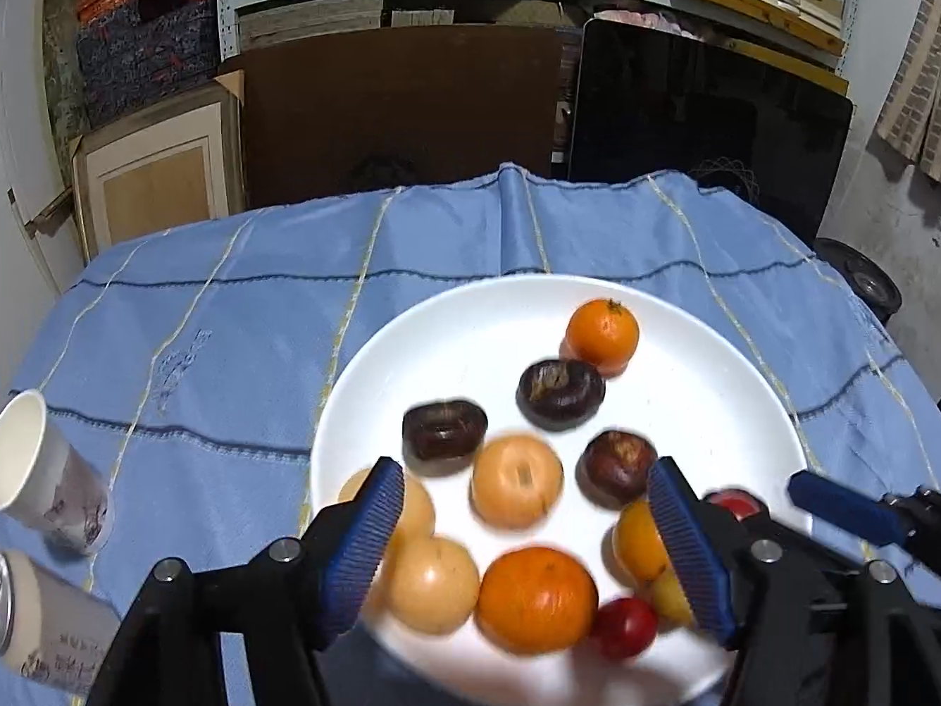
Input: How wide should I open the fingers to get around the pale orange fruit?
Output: 4.1 centimetres
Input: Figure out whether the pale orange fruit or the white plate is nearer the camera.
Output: the pale orange fruit
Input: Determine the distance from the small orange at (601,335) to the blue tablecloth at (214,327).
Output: 28.6 centimetres
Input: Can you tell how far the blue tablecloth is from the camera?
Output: 27.3 centimetres
